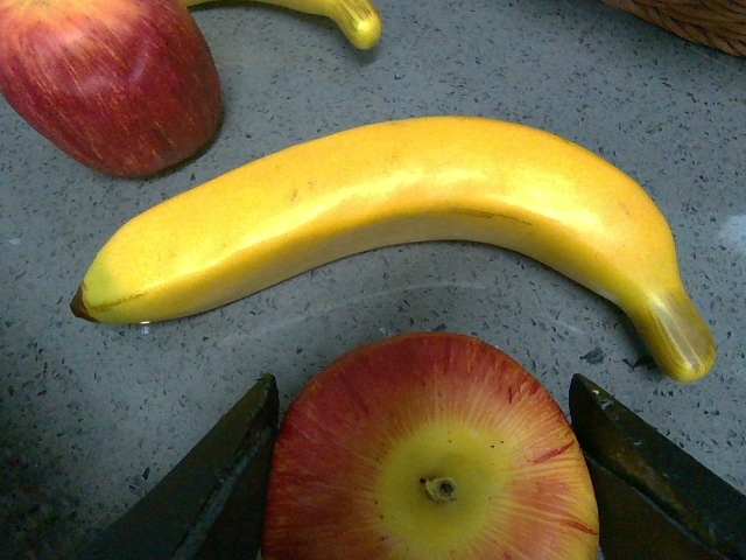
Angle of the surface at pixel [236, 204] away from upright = 81°
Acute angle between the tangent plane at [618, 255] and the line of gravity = 54°
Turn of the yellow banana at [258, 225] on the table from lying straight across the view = 6°
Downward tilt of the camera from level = 65°
